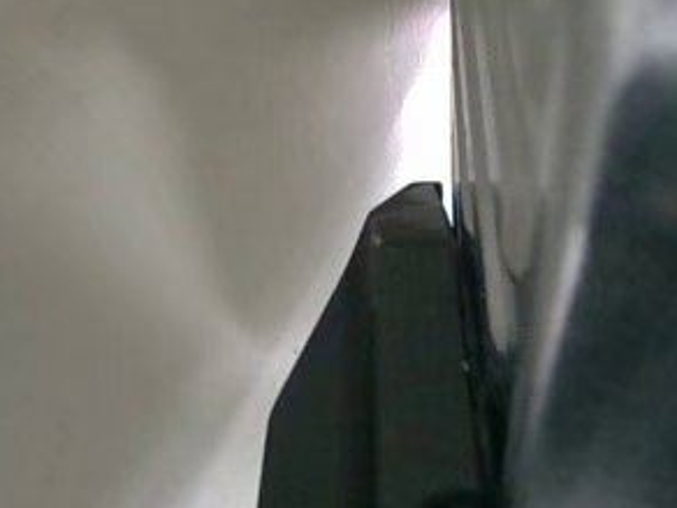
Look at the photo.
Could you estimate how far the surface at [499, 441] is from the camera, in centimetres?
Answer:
7
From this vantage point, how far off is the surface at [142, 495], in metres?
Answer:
0.10
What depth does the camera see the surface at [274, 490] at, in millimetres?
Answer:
67
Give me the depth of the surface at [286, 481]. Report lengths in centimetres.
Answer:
7
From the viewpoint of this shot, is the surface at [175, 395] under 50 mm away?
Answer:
no
